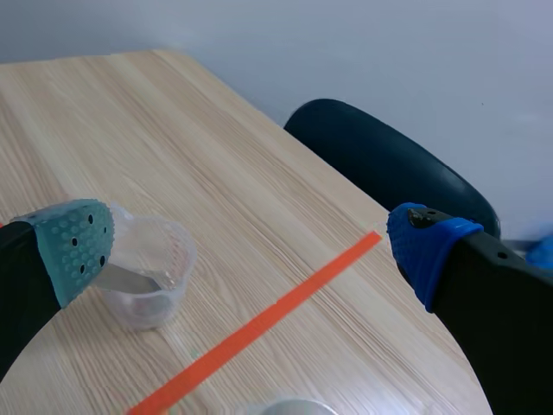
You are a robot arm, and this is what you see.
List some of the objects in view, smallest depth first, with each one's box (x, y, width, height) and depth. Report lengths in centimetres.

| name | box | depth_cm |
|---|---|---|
| orange tape strip | [129, 232, 252, 183] | 30.3 |
| clear plastic measuring cup | [103, 203, 94, 126] | 37.8 |
| dark green chair | [284, 99, 216, 139] | 60.4 |

